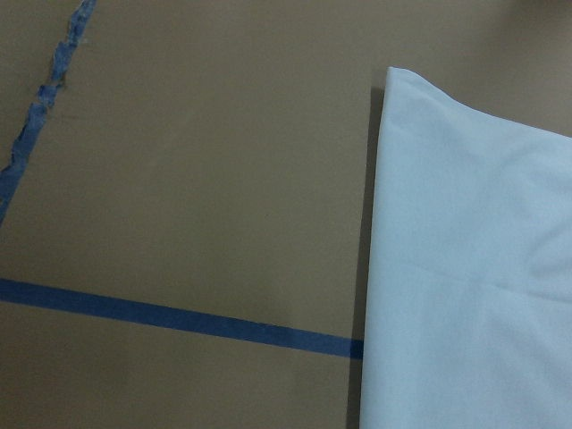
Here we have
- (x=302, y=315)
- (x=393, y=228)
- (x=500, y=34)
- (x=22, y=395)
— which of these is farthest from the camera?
(x=500, y=34)

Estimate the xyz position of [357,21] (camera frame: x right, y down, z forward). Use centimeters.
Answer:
(5.4, -14.7, 31.4)

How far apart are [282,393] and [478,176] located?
0.193 metres

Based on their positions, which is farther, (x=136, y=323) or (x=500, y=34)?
(x=500, y=34)

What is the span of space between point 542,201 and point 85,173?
29.6 cm

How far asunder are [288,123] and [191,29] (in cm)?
9.0

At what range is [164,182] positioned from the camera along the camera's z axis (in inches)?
9.15

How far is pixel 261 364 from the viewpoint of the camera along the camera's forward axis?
21.0 centimetres

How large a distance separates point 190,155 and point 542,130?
27.0 cm

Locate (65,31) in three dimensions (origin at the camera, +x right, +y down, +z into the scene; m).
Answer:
(-0.133, -0.112, 0.250)

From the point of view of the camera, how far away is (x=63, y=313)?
0.197m

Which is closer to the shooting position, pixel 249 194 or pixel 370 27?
pixel 249 194

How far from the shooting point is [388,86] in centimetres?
29.4

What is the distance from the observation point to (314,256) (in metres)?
0.239

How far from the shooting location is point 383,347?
8.76 inches

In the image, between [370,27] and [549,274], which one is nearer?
[549,274]

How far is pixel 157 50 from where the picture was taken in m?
0.261

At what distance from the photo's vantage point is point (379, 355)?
22.1cm

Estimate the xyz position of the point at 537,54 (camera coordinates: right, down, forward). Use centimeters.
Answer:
(21.4, -13.8, 35.3)

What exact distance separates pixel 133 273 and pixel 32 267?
47 millimetres

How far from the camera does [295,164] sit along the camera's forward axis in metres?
0.257

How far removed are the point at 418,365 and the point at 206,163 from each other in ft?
0.536

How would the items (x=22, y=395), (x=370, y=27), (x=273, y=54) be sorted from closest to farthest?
(x=22, y=395), (x=273, y=54), (x=370, y=27)
